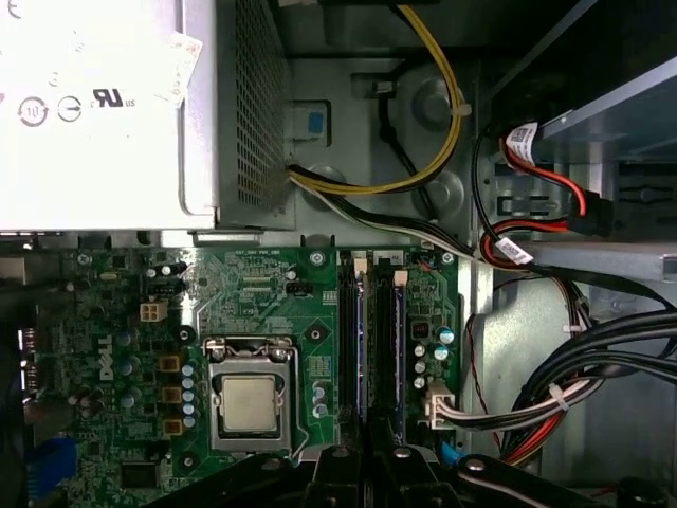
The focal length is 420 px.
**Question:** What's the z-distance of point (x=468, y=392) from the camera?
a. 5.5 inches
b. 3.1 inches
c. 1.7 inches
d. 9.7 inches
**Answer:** d. 9.7 inches

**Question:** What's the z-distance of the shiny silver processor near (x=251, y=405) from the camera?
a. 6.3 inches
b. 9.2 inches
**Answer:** b. 9.2 inches

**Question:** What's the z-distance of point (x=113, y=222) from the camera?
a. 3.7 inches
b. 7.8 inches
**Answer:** a. 3.7 inches

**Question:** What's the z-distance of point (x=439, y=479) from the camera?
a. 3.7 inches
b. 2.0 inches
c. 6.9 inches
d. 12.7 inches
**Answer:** a. 3.7 inches

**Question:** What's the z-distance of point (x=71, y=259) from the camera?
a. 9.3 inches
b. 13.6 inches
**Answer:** a. 9.3 inches

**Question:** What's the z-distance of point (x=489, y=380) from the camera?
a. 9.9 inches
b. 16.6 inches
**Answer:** a. 9.9 inches

